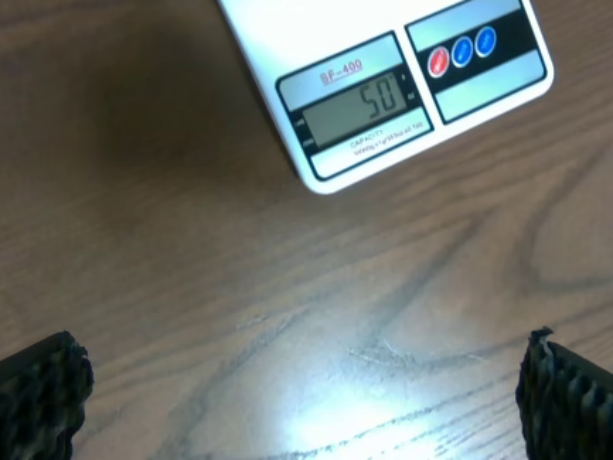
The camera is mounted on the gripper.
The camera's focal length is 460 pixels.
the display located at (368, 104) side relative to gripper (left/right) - right
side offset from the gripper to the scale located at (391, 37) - 4.2 centimetres right
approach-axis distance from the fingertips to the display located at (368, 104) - 16.0 centimetres
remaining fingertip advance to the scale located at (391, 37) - 17.5 centimetres
